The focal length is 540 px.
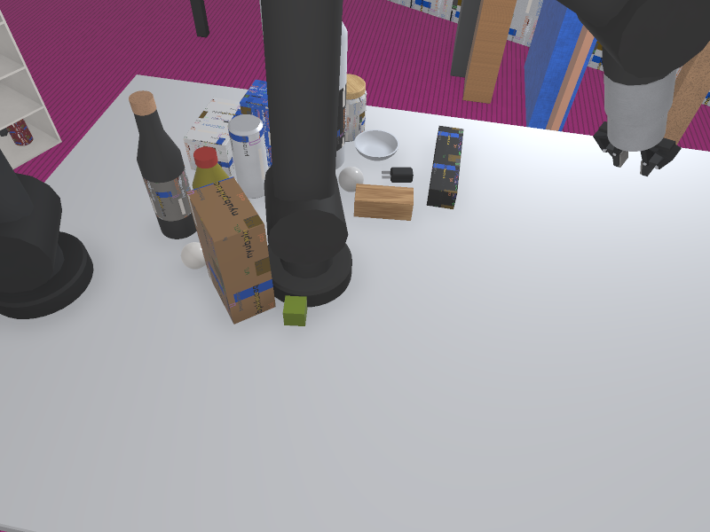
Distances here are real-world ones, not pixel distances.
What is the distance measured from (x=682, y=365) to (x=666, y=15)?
17.83 inches

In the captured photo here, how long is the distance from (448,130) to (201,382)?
61.5 centimetres

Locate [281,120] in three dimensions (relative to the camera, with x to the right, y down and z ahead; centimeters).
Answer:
(-7.6, -15.2, 56.0)

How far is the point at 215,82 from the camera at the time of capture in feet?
8.757

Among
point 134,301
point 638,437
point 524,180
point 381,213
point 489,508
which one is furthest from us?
point 524,180

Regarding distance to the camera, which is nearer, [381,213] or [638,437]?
[638,437]

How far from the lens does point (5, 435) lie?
627 millimetres

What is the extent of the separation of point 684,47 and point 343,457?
559 millimetres

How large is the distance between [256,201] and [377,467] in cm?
47.9

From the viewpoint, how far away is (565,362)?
2.348 ft

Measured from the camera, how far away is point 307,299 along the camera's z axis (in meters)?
0.741

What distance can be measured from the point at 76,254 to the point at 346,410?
1.459 feet

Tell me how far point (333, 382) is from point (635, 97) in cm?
48.6

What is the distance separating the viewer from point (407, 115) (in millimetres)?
1071

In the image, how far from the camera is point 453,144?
3.131 ft

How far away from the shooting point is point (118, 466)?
60.9cm

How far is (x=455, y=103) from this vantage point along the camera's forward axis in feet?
8.597

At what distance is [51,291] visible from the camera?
0.721 metres

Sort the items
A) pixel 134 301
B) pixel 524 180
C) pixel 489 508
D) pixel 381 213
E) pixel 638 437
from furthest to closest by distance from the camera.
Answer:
pixel 524 180 > pixel 381 213 > pixel 134 301 > pixel 638 437 > pixel 489 508

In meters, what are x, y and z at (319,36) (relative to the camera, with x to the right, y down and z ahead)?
(-0.033, -0.209, 0.490)

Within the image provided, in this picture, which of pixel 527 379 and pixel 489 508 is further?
pixel 527 379

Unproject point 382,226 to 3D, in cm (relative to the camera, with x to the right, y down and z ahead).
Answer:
(4.4, -6.4, 86.8)

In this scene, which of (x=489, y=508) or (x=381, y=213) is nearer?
(x=489, y=508)
